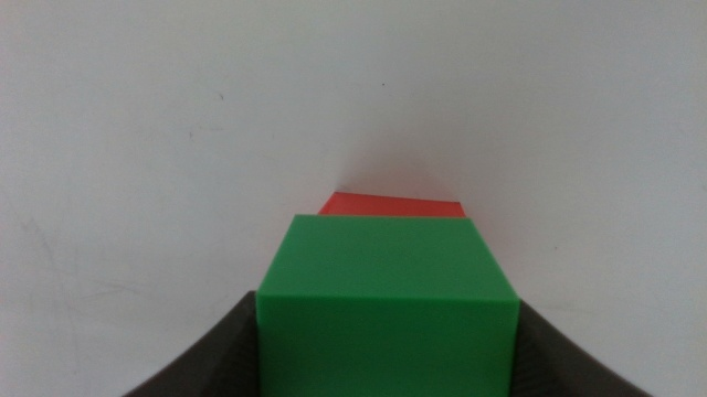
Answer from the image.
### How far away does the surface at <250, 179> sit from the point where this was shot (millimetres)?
approximately 199 millimetres

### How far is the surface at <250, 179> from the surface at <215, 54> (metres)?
approximately 0.049 metres

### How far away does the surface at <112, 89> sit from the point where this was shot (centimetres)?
approximately 19.6 centimetres

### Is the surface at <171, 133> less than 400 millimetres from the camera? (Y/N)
Y

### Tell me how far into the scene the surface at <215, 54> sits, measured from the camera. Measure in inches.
approximately 7.4 inches

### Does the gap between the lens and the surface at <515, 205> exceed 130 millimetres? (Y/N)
Y

